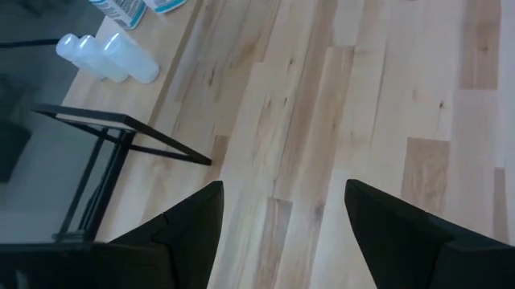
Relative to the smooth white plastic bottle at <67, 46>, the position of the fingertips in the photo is lower.
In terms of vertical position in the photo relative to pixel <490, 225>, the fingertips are further up.
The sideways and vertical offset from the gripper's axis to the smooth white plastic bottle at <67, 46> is 26 centimeters to the left and 6 centimeters up.
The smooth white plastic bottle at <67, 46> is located 37 centimeters from the end effector's fingertips.
